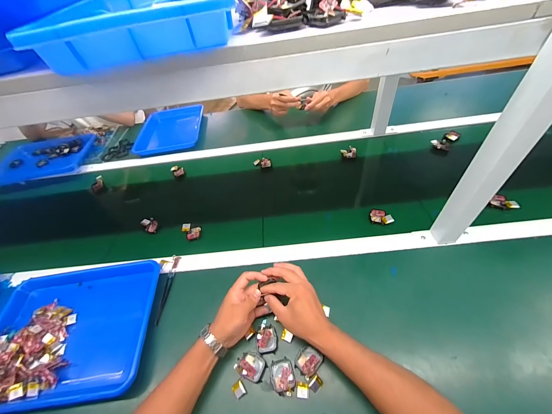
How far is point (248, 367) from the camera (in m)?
0.417
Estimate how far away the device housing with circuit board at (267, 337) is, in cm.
44.8
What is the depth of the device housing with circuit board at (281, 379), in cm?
40.9
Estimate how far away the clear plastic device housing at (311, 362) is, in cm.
41.8
